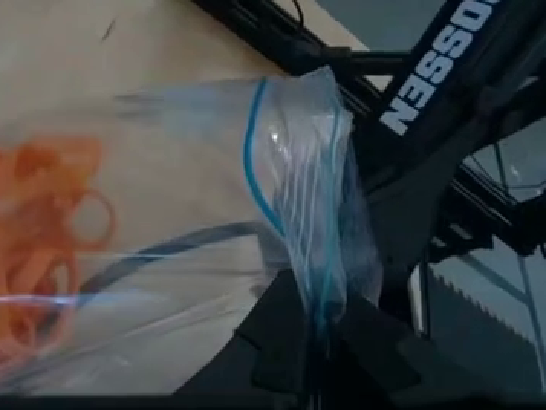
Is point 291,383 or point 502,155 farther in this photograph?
point 502,155

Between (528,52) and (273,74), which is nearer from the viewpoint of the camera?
(528,52)

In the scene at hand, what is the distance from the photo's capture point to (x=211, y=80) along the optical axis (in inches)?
19.06

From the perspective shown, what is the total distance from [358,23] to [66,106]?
240.1cm

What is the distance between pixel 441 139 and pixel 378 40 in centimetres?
255.3

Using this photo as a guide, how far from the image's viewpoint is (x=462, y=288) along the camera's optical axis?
2.152m

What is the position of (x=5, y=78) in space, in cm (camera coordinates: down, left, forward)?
(-8.8, 18.7, 34.0)

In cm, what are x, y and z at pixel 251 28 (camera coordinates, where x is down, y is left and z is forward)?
(-19.2, 2.4, 53.8)

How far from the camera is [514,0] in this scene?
207mm

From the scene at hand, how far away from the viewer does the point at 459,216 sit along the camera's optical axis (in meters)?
0.744

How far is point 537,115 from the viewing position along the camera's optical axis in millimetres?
586

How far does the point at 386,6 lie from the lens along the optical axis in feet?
9.435

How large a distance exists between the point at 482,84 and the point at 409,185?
56 mm

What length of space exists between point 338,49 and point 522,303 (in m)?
2.330

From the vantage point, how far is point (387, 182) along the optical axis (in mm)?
238

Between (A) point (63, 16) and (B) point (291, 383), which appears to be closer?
(B) point (291, 383)

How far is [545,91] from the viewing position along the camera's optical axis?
22.10 inches
